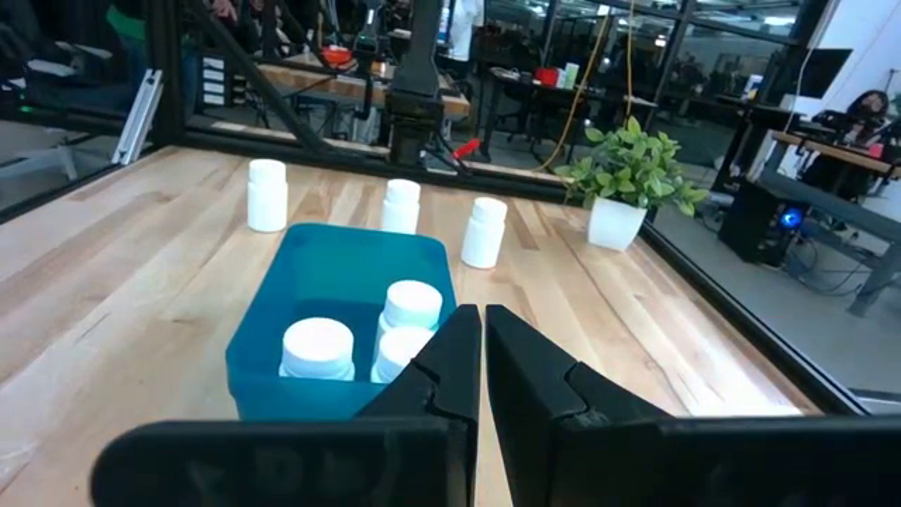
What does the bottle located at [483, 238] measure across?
roughly 3.9 cm
